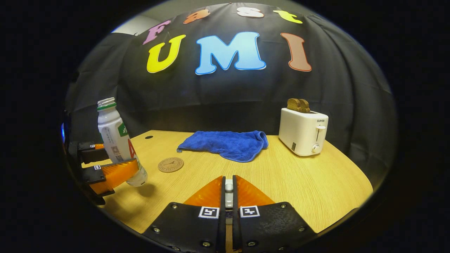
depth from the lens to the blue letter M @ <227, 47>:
19 inches
